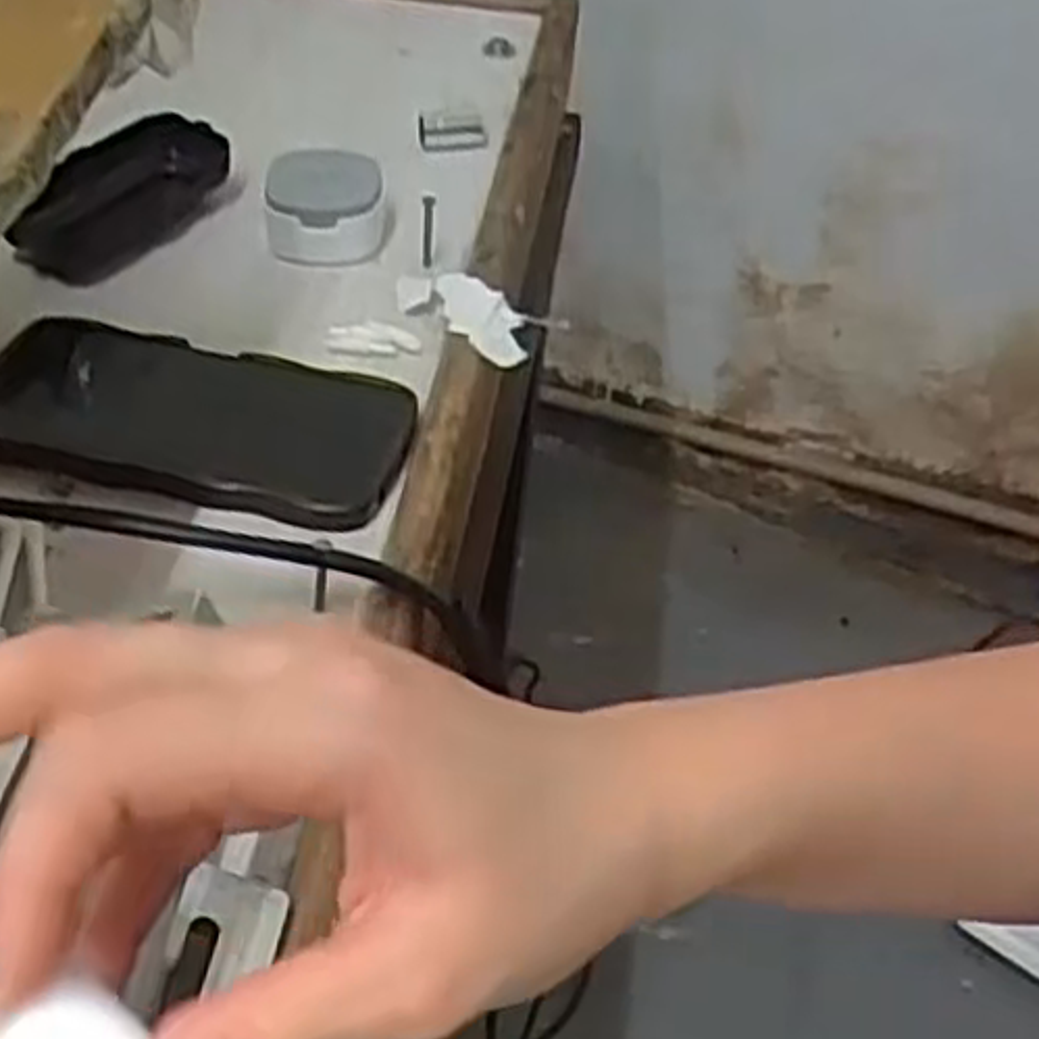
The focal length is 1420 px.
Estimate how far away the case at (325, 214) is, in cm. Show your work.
Edges: (264, 207), (387, 207)
Actual size ~ 5.6 cm
Size in the image = 387 - 264 = 123 px
Depth = focal length * actual size / size in the image = 1420 * 5.6 / 123 = 64.7 cm
